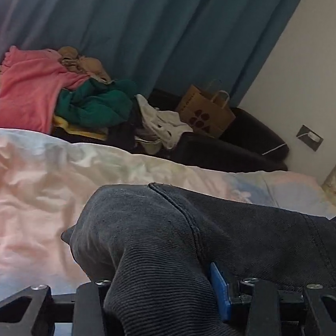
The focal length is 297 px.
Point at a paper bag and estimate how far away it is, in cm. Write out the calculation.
Position in the image: (205, 113)
Edge pixels: (186, 93), (229, 125)
Size in the image = sqrt((229 - 186)^2 + (125 - 93)^2) = 54 px
Actual size: about 33.5 cm
Depth = focal length * actual size / size in the image = 297 * 33.5 / 54 = 184.2 cm
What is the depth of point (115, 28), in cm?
145.3
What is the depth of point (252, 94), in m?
2.062
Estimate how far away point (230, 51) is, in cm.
180.9
